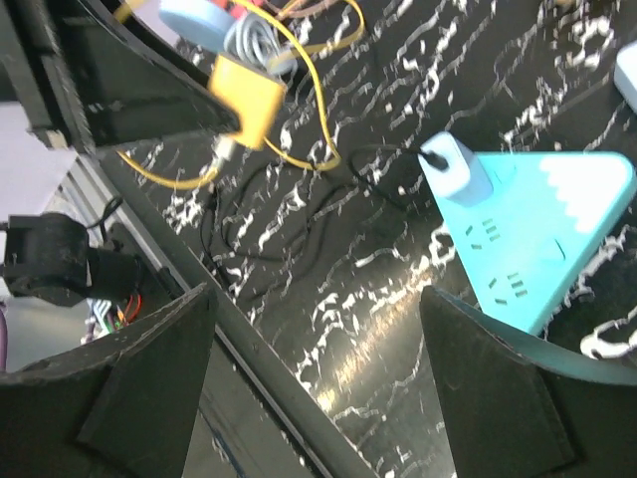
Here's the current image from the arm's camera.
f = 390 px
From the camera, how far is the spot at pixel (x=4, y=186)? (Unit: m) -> 0.630
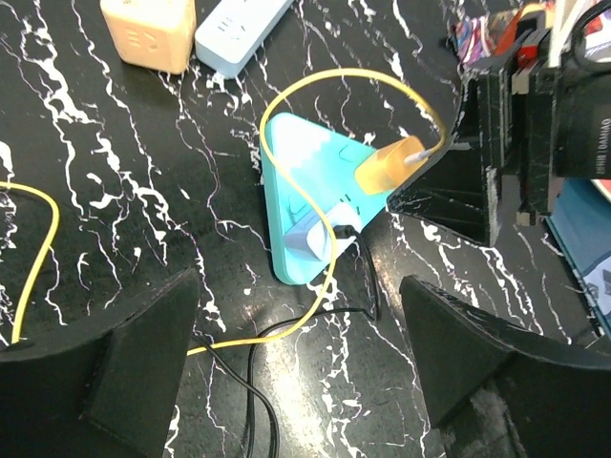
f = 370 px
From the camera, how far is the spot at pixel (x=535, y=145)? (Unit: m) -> 0.180
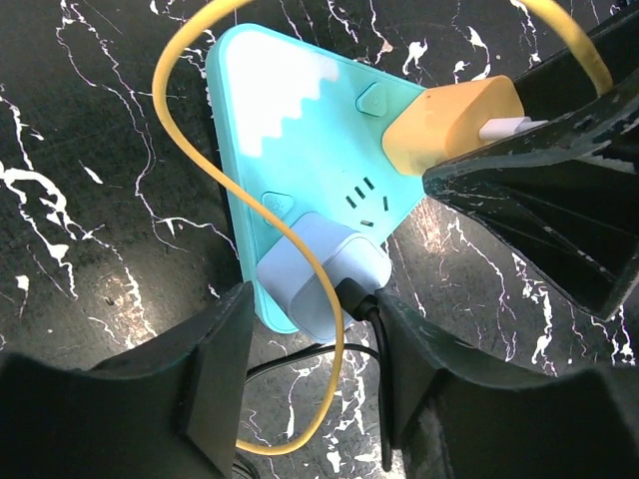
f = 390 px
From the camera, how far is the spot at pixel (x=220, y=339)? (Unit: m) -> 0.092
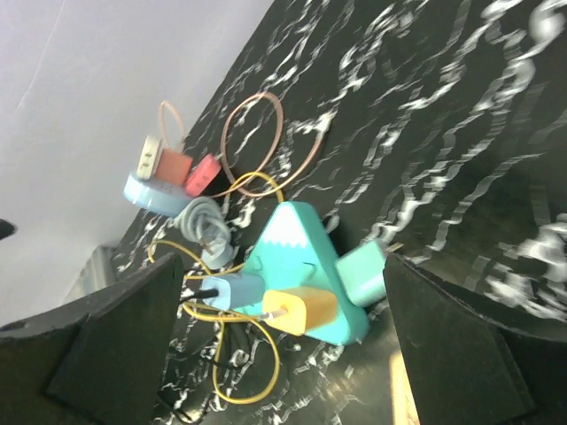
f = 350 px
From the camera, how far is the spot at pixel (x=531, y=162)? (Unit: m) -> 0.245
